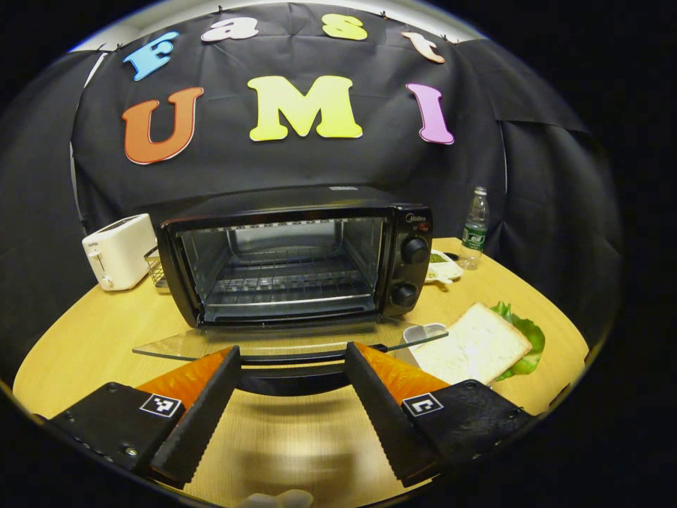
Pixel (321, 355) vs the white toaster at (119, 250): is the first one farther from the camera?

No

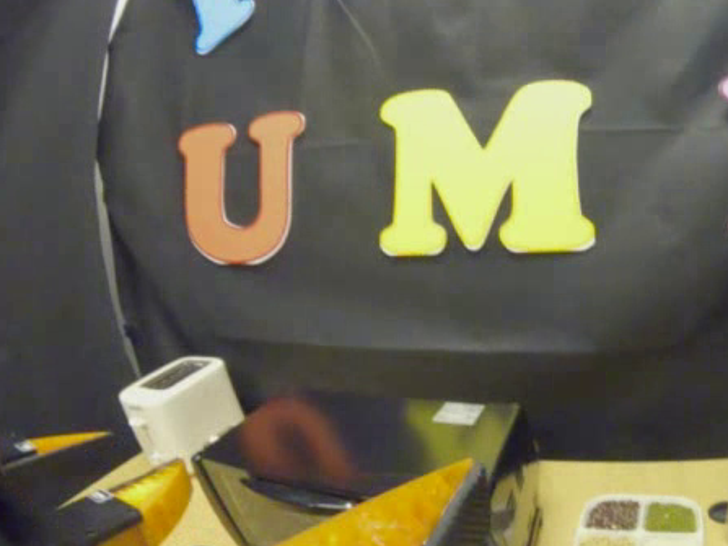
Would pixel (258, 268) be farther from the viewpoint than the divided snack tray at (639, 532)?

Yes

